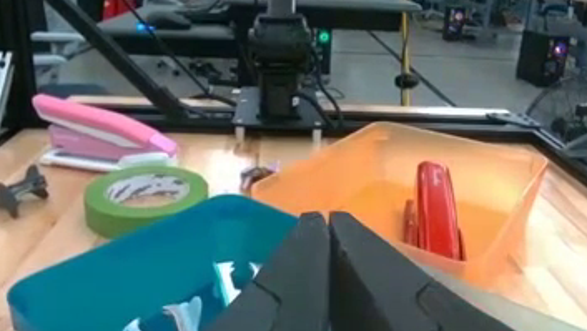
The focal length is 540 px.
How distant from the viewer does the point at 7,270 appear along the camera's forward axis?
42.9 cm

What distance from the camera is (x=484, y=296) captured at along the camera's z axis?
0.309 m

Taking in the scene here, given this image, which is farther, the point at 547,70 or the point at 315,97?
the point at 547,70

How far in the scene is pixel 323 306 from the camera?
0.223 ft

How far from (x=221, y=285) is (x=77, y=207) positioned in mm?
224

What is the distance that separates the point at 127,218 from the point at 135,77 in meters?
0.318

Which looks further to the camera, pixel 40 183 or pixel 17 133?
pixel 17 133

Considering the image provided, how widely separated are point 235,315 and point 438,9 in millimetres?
4910

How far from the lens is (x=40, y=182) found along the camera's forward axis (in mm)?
539

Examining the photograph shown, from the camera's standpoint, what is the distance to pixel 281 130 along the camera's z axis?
2.512 feet

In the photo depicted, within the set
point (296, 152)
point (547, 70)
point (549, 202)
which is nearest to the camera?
point (549, 202)

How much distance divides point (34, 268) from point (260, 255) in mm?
187

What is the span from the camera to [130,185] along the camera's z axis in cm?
54.9

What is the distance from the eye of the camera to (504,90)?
344.6 cm

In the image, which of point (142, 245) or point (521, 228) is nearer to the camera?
point (142, 245)

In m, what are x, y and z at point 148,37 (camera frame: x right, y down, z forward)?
(-0.320, -0.283, 1.171)

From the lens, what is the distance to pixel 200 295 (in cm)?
40.8

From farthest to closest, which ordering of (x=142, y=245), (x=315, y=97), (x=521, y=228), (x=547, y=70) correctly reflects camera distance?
(x=547, y=70)
(x=315, y=97)
(x=521, y=228)
(x=142, y=245)

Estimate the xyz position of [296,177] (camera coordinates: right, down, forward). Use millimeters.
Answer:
(3, 10, 502)

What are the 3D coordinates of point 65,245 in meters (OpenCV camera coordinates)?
(-0.200, 0.070, 0.468)

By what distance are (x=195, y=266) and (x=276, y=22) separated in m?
0.397

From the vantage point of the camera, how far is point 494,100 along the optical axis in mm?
3221

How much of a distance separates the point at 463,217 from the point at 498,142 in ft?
0.888
